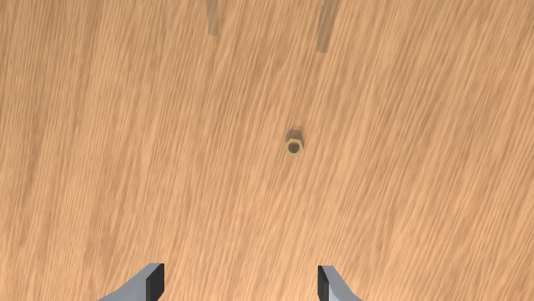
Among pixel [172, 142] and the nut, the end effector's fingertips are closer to the nut.
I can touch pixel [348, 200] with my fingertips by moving 7.2 cm right, 1.3 cm up and 10.7 cm forward.
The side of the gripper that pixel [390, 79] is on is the right.
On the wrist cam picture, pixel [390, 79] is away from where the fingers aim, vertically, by 10.1 cm up.
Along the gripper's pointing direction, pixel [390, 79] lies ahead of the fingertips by 9.4 cm.
